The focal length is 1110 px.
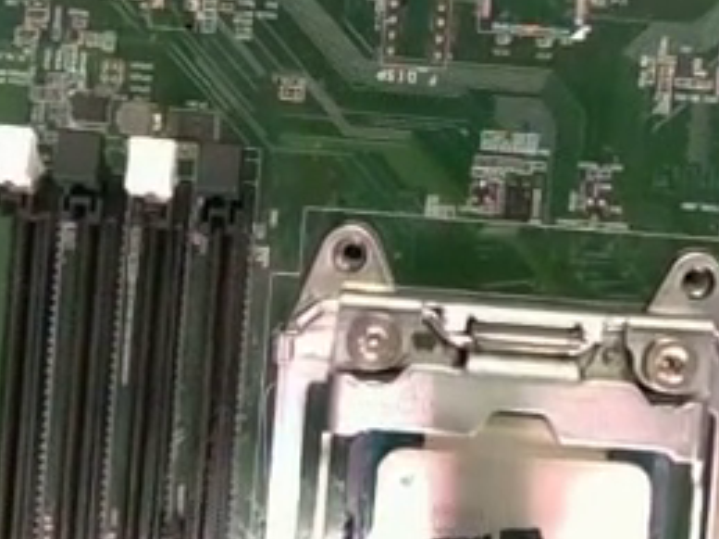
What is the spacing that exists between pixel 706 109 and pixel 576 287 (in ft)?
0.117

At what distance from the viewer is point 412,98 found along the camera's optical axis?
6.87 inches

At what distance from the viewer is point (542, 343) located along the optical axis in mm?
172

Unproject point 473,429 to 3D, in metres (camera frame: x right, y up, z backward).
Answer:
(0.018, -0.024, -0.173)

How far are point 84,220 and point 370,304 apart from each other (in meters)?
0.045

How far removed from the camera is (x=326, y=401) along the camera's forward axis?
0.582ft

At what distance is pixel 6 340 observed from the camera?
0.177 metres

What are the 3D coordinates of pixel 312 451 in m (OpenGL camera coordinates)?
(-0.007, -0.028, -0.179)

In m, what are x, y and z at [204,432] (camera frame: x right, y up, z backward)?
(-0.024, -0.025, -0.179)

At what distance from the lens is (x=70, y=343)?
0.178 metres

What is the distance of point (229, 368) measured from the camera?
0.583 ft

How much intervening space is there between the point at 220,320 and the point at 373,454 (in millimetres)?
32

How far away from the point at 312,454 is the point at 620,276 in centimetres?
5.6

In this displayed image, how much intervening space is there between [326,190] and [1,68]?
0.055 metres

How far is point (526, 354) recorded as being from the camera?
0.566 ft

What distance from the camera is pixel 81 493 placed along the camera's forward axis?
0.182 metres

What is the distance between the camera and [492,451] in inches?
6.81

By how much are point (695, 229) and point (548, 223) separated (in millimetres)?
24
